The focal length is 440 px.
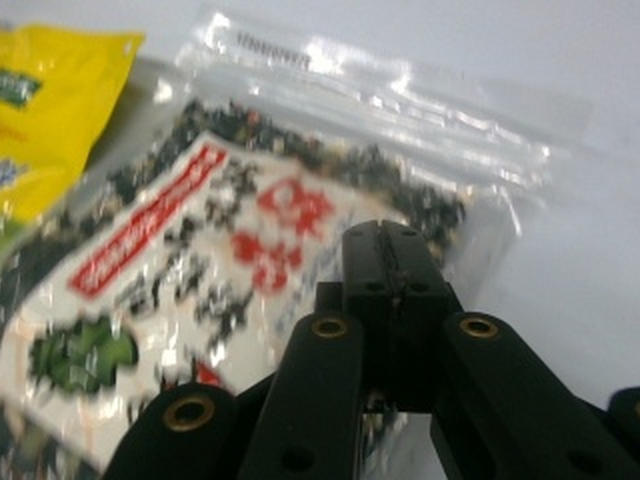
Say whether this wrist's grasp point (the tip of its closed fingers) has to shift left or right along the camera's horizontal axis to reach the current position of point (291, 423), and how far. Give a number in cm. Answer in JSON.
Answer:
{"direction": "left", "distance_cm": 1.6}

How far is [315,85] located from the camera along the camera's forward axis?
22.8cm

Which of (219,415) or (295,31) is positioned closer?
(219,415)

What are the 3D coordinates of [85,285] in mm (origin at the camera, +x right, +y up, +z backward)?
(-83, -16, -156)

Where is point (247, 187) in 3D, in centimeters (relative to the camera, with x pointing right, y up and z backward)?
(-2.9, 2.1, -17.3)

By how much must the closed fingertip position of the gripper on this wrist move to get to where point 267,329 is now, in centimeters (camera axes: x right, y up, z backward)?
(-3.0, -2.3, -3.4)

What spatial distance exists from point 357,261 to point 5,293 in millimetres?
142

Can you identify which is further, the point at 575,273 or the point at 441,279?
the point at 575,273

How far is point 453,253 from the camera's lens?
175 millimetres

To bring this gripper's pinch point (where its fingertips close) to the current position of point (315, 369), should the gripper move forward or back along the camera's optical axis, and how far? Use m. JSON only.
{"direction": "back", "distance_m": 0.049}

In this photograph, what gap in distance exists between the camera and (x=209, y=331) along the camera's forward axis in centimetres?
14.6

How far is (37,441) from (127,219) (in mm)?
79

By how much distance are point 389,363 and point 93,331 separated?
0.114 m

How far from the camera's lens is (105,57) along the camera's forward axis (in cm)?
22.1

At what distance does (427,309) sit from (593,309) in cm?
12.1

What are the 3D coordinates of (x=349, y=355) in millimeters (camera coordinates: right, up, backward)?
(5, -18, -66)

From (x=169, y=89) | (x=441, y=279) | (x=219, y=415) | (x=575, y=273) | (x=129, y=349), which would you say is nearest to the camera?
(x=219, y=415)

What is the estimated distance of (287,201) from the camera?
17.0cm

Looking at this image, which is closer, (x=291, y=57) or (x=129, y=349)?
(x=129, y=349)

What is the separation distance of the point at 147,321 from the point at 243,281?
0.035m

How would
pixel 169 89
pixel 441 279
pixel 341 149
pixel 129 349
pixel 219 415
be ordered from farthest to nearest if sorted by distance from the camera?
pixel 169 89
pixel 341 149
pixel 129 349
pixel 441 279
pixel 219 415

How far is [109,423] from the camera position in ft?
0.454

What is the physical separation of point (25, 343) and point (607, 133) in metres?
0.255

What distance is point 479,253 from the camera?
6.97 inches

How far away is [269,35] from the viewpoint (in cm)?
25.0

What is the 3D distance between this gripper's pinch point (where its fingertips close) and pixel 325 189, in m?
0.068

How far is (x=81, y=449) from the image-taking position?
0.137m
